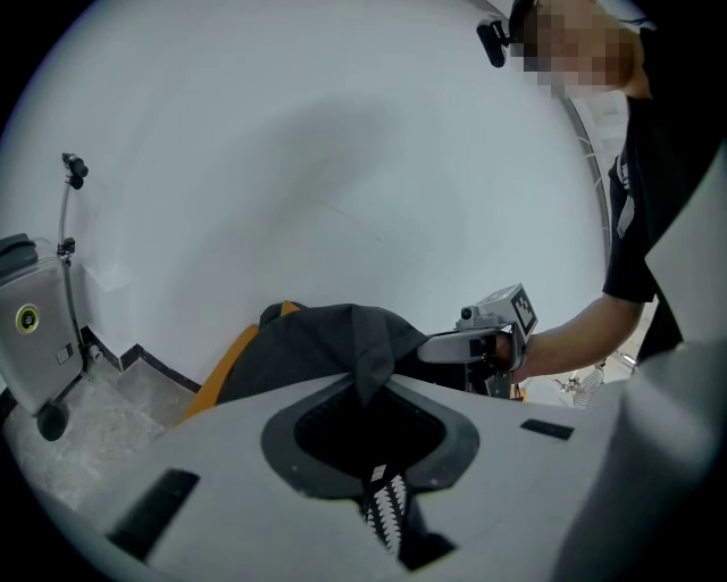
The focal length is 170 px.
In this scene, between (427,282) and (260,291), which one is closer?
(260,291)

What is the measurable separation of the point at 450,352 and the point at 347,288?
1.260 feet

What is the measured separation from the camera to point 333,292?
0.51 meters

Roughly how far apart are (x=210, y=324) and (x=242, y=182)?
447mm

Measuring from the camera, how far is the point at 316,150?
1.273 feet

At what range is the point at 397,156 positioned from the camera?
1.424 feet

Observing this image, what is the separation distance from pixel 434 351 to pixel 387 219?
1.375 feet

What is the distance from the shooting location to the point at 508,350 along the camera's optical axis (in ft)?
0.58

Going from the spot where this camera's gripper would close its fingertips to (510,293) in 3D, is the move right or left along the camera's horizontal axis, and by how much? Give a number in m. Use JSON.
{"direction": "right", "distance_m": 0.192}

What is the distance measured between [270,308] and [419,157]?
0.64 metres

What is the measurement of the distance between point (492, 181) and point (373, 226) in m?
0.54

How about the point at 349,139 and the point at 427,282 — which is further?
the point at 427,282

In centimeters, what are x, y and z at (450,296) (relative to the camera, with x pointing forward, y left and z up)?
(61.6, -32.8, -2.3)

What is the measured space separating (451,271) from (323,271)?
44.9 centimetres

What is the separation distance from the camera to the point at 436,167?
1.527 ft

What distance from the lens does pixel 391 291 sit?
55.2 centimetres

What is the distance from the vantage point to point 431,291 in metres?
0.59

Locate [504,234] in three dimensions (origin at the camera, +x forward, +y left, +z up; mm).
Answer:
(597, -602, 238)

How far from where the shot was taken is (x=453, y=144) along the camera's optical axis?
44.8 centimetres

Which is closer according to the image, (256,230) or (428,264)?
(256,230)

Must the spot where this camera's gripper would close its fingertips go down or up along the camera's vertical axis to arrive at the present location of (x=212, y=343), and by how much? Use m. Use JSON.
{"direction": "down", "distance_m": 0.130}

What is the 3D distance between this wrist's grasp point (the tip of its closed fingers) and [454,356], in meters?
0.11

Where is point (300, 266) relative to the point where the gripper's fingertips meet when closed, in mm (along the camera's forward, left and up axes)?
(357, 190, 120)

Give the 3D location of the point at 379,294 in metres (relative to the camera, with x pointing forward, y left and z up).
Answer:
(0.546, -0.049, -0.016)

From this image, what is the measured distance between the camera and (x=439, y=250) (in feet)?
1.81
